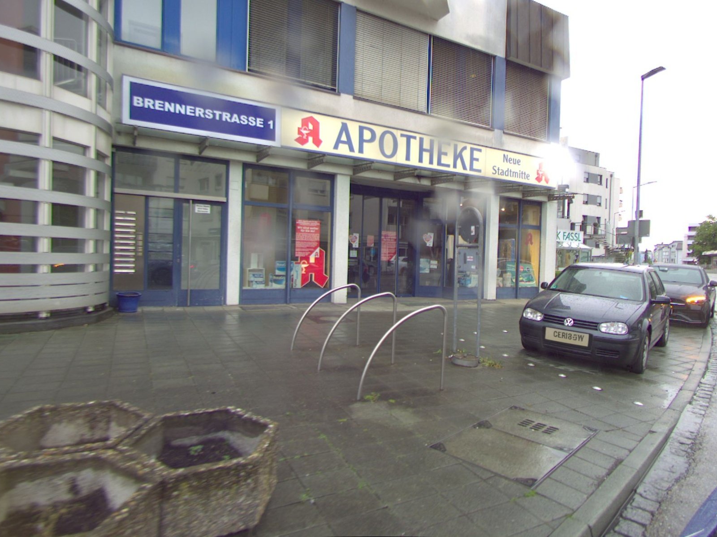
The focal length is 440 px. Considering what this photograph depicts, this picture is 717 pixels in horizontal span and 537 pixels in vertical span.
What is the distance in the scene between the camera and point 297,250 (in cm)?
1047

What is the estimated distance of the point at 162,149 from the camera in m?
9.04

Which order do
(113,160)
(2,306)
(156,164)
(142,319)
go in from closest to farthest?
1. (2,306)
2. (142,319)
3. (113,160)
4. (156,164)

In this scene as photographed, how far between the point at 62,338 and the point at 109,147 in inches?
145

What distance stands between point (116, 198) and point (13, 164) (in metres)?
1.89

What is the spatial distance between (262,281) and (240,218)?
5.71 ft

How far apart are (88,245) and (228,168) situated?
334 cm

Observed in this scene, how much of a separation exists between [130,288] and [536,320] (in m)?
7.50

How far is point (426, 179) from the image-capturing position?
38.7 ft

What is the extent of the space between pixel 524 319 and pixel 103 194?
23.8 ft

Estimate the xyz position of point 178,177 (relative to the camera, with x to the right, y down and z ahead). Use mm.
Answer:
(-4219, -2063, 10646)

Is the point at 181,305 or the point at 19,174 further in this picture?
the point at 181,305

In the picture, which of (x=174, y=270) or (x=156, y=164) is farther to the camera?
(x=156, y=164)

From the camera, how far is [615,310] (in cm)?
585

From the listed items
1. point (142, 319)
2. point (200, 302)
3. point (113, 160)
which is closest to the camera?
point (142, 319)

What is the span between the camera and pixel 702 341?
8106 millimetres

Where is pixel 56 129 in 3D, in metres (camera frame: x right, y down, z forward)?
(-4.37, -1.95, 6.62)

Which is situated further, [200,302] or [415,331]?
[200,302]

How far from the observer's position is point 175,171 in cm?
1060

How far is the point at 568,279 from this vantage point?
8.16 m

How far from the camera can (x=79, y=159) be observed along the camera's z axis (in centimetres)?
688

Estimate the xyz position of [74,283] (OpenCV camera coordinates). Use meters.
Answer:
(-4.25, 0.21, 6.88)

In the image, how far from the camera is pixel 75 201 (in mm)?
6857
